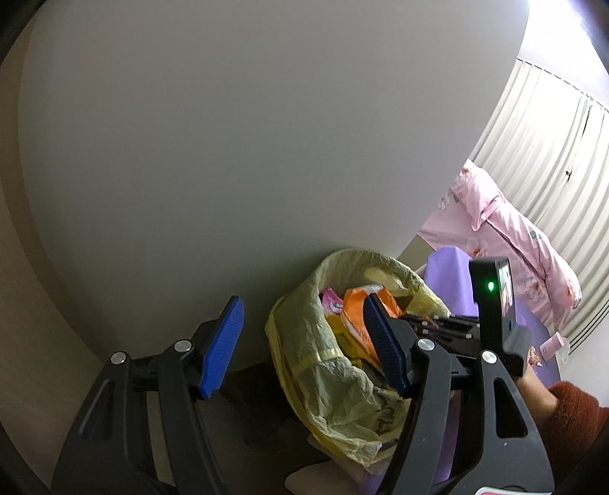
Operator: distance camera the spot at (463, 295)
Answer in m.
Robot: 0.356 m
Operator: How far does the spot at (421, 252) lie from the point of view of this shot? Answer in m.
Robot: 1.051 m
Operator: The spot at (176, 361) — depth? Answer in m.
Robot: 0.066 m
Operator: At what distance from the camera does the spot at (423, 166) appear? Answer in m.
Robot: 0.246 m
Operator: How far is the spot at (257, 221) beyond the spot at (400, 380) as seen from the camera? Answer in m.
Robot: 0.171 m
